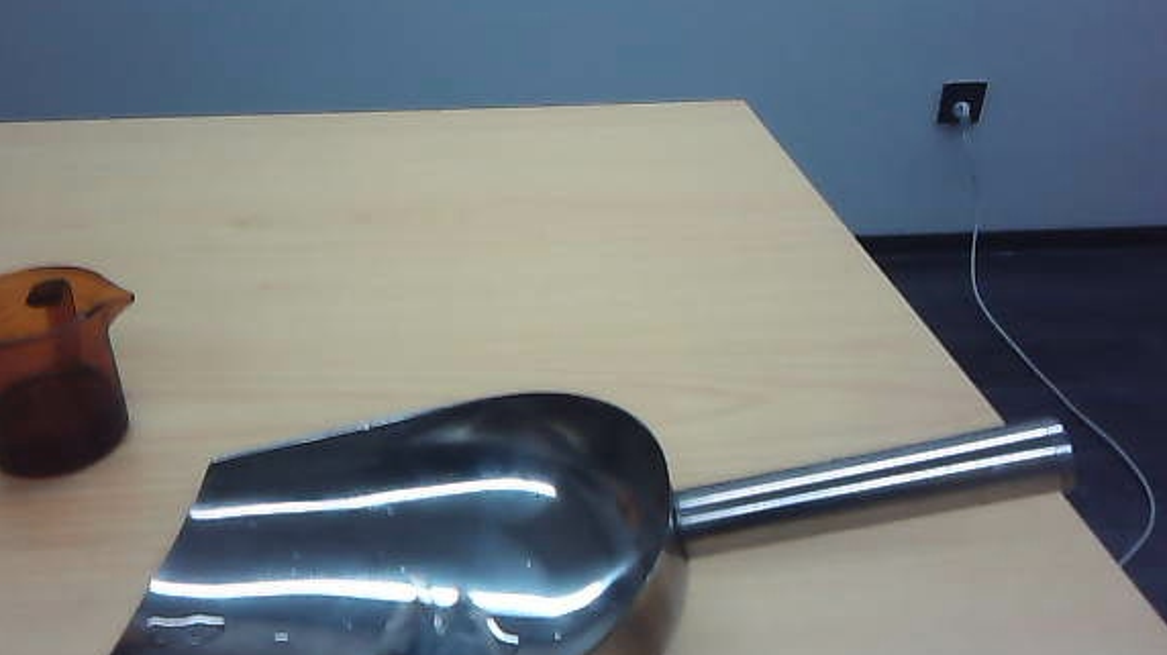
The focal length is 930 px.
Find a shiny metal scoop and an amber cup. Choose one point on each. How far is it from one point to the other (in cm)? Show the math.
Shiny metal scoop: pixel (458, 553), depth ≈ 28.9 cm
Amber cup: pixel (31, 368), depth ≈ 32.6 cm
Difference in the image plane ≈ 16.1 cm
Depth difference = 32.6 - 28.9 = 3.7 cm
Total distance = sqrt(difference in the image plane^2 + depth difference^2) = sqrt(16.1^2 + 3.7^2) = 16.5 cm
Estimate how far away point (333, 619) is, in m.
0.280
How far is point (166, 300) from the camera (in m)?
0.463
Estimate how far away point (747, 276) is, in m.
0.477
